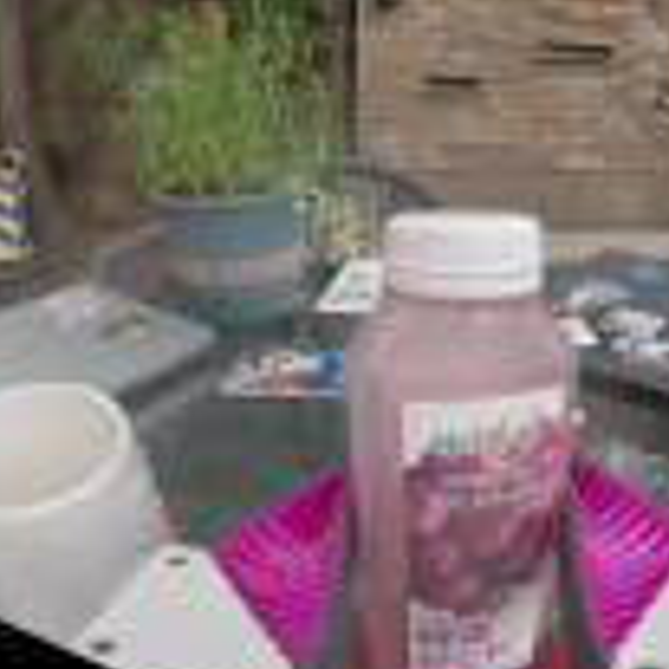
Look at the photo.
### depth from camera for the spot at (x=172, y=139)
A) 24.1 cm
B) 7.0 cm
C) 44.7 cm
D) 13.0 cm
C

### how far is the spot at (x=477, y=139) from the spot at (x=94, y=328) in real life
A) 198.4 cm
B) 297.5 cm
B

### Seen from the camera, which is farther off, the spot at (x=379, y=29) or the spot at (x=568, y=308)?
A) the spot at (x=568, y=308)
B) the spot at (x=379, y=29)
B

